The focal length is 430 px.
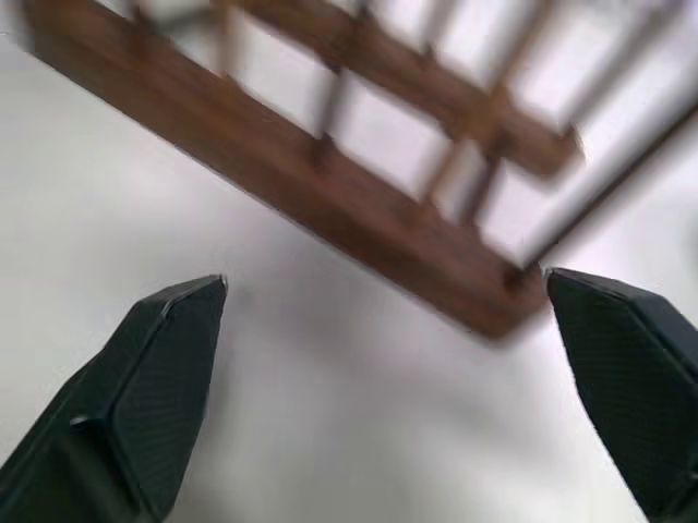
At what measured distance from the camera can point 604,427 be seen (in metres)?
0.079

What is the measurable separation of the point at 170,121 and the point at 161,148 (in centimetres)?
1.1

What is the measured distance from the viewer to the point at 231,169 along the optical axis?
14.9cm

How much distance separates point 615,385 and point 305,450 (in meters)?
0.070

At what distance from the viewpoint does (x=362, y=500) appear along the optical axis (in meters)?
0.103

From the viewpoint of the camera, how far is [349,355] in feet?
0.409

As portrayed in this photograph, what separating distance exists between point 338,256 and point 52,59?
0.127 meters

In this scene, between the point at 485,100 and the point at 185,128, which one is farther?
the point at 185,128

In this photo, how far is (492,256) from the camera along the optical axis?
0.453 ft

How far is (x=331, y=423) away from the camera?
11.1 cm

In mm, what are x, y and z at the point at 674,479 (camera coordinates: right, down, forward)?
(49, 32, 63)

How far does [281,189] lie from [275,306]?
0.135 feet

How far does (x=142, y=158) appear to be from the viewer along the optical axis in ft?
0.488

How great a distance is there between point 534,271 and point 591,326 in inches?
1.82

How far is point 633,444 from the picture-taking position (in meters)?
0.070

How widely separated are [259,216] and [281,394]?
0.206 ft

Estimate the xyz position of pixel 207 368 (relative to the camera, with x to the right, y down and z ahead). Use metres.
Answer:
(-0.028, 0.022, 0.087)

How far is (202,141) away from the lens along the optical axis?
0.485ft

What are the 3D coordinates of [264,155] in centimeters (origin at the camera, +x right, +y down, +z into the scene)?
(-2.6, -3.4, 14.0)
